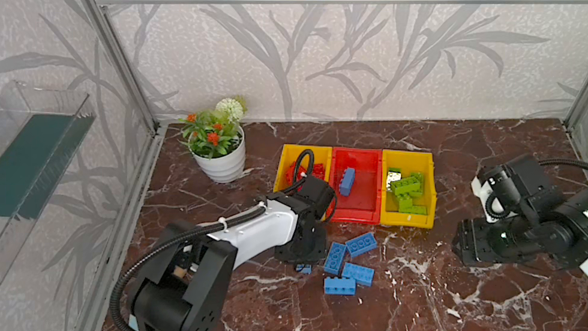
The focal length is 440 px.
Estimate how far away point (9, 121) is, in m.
0.755
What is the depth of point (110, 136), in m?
1.081
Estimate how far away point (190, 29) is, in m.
1.045
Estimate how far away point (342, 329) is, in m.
0.874
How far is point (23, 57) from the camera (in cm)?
79.1
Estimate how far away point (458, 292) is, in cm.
92.4
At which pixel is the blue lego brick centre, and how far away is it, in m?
(362, 275), 0.933 m
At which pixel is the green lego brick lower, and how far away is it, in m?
(408, 188), 1.043 m
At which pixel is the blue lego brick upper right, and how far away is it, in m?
(363, 244), 0.967 m
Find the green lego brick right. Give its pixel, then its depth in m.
(406, 206), 1.028 m
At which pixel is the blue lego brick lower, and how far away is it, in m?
(333, 286), 0.904 m
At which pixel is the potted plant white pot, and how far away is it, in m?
(215, 139), 0.986 m
